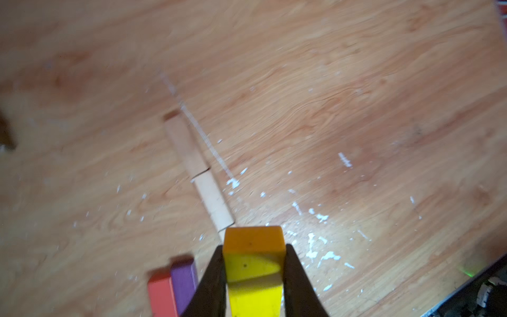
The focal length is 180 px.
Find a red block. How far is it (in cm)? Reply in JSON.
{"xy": [161, 293], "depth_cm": 23.0}
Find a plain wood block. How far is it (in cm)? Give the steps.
Pixel: (177, 128)
Opposite edges: (171, 117), (200, 173)
Span in pixels = √((200 - 171)² + (173 - 117)²) = 63 px
True span ≈ 8.0 cm
Depth = focal length · true span / span in pixels = 180 · 8.0 / 63 = 22.9 cm
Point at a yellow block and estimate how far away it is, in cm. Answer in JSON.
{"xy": [254, 246], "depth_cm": 8.2}
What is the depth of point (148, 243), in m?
0.240
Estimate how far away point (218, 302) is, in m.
0.072
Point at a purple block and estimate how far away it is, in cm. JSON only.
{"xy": [183, 272], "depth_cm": 23.3}
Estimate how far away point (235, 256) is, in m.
0.080
